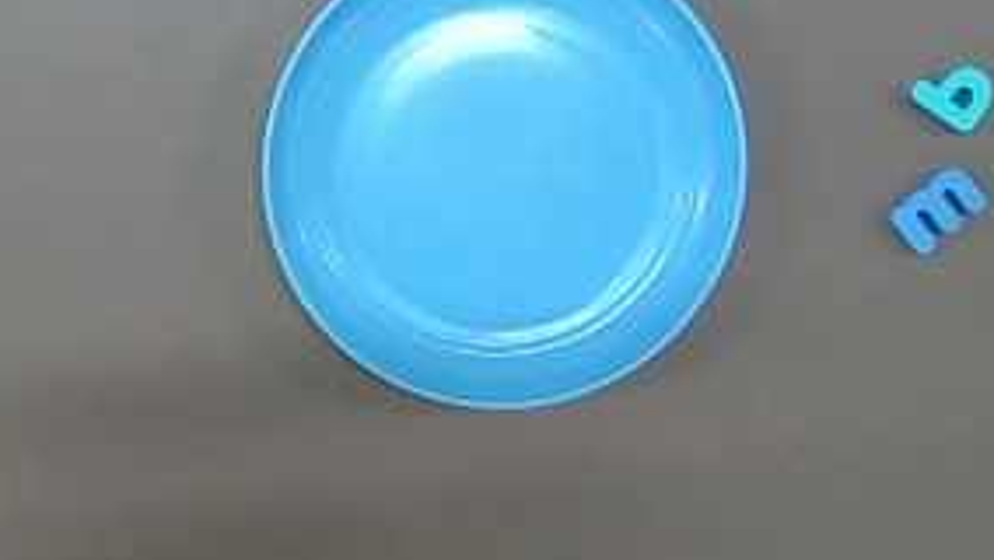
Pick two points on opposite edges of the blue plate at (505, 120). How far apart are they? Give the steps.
True size ~ 19.5 cm
Edges: (264, 168), (743, 168)
Size in the image = 743 - 264 = 479 px
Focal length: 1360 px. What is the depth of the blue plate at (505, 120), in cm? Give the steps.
Depth = focal length * true size / size in the image = 1360 * 19.5 / 479 = 55.4 cm
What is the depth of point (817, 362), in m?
0.587
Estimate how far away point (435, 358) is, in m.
0.568
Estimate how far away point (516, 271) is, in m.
0.573
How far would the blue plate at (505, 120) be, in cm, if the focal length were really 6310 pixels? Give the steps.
Depth = focal length * true size / size in the image = 6310 * 19.5 / 479 = 256.9 cm
